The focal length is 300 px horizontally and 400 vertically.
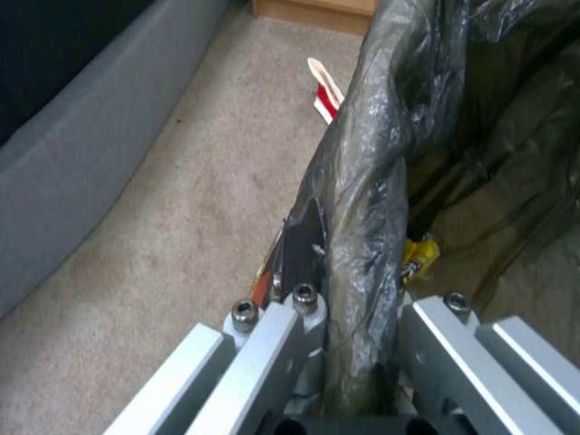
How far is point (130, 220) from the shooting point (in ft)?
2.007

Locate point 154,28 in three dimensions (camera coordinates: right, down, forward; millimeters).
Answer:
(-286, -307, 614)

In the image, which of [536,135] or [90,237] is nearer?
[536,135]

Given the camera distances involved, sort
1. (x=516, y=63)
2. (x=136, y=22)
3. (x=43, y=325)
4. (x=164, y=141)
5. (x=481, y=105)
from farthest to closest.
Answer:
1. (x=164, y=141)
2. (x=136, y=22)
3. (x=43, y=325)
4. (x=481, y=105)
5. (x=516, y=63)

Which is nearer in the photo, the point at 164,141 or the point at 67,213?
the point at 67,213

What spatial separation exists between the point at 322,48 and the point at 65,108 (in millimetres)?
674

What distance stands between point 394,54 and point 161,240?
56.4 cm

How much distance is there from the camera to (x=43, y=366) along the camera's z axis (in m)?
0.475

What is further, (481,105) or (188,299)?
(188,299)

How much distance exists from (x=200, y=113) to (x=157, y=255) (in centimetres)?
32.4

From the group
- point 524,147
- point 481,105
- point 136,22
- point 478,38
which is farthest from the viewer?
point 136,22

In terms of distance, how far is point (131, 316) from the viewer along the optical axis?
0.518 metres

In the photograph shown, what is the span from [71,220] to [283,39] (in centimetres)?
68.3

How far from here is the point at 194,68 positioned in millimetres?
828

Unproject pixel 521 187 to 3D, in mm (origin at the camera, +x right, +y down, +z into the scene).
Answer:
(179, -21, 228)

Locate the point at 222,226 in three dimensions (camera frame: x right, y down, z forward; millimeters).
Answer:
(-140, 7, 604)

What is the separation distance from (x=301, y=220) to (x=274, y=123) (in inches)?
25.00

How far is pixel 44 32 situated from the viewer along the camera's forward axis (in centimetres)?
42.1

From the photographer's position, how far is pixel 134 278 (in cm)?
55.1

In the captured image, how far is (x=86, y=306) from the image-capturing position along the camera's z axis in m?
0.527

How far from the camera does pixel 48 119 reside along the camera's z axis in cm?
45.4

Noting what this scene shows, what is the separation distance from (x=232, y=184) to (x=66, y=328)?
0.361 m

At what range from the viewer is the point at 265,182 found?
0.656m
